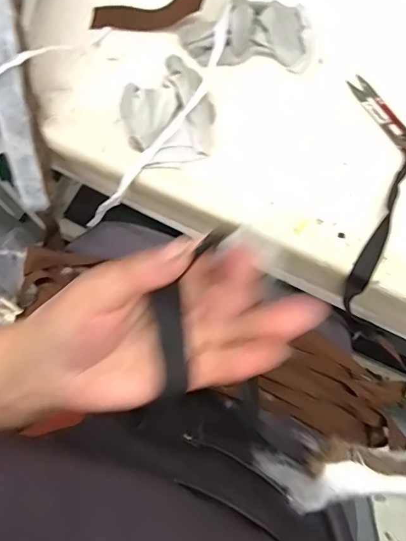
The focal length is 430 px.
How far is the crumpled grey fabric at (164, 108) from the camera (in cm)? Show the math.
Edges: (165, 60), (209, 154)
Real size ≈ 9.9 cm
Size in the image = √((209 − 165)² + (154 − 60)²) = 104 px
Depth = focal length × real size / size in the image = 430 × 9.9 / 104 = 40.9 cm
